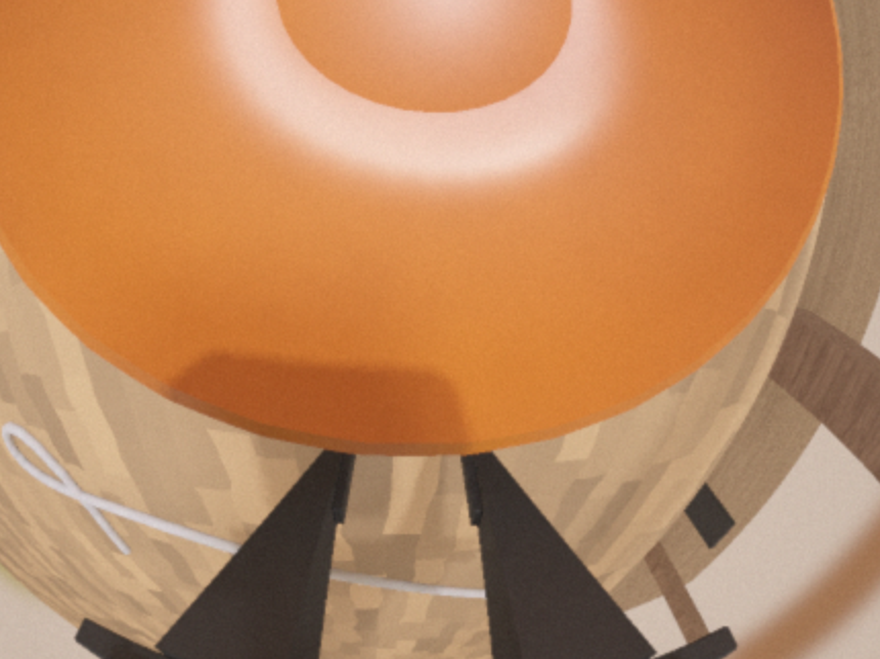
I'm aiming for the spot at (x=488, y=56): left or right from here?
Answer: Right.
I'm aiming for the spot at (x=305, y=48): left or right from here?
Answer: Left.
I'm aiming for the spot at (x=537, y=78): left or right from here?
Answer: Right.
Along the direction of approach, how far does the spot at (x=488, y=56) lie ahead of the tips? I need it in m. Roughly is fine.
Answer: 0.02 m.
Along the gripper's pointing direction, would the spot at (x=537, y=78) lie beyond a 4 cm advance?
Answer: No.
